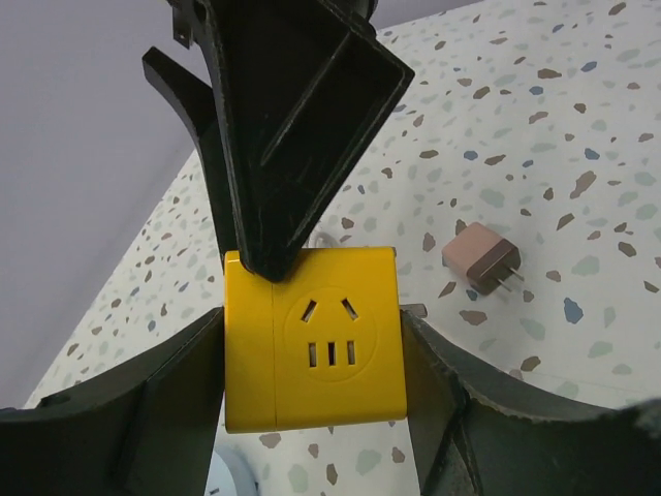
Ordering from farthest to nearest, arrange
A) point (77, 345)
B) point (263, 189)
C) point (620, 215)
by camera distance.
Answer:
point (77, 345)
point (620, 215)
point (263, 189)

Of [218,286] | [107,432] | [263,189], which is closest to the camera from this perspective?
[107,432]

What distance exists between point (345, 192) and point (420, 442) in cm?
36.2

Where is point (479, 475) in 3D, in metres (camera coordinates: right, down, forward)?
(0.024, 0.039, 0.068)

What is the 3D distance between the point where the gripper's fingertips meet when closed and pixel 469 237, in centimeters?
20.7

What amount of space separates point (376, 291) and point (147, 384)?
2.98 inches

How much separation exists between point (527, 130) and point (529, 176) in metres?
0.06

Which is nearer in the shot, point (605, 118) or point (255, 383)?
point (255, 383)

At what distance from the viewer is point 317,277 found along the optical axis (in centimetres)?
13.3

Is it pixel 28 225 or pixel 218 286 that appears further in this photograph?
pixel 28 225

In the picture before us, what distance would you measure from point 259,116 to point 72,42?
60.4 cm

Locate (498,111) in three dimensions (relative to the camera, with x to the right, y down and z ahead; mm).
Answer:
(168, -146, 418)

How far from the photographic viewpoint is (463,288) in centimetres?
32.3

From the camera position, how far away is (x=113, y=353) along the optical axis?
477 millimetres

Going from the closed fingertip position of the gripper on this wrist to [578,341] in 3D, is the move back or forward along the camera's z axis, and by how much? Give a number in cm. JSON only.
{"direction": "forward", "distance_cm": 11.6}

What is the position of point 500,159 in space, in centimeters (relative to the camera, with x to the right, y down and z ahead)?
(15.5, -8.7, 38.1)

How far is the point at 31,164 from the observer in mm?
519

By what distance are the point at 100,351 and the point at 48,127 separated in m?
0.31

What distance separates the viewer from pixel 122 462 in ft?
0.23

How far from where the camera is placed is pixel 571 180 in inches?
13.14

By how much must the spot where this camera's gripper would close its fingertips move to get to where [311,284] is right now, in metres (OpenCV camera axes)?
(0.000, -0.013, -0.016)

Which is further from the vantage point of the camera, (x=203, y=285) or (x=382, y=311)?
(x=203, y=285)

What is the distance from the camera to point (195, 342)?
107 mm

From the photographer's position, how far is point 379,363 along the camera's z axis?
0.13 metres

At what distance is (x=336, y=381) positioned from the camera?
12.5 cm

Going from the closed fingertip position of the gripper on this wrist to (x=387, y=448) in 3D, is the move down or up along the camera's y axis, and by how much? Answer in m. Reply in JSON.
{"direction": "down", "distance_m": 0.114}

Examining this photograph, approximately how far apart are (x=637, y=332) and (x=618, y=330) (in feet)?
0.03
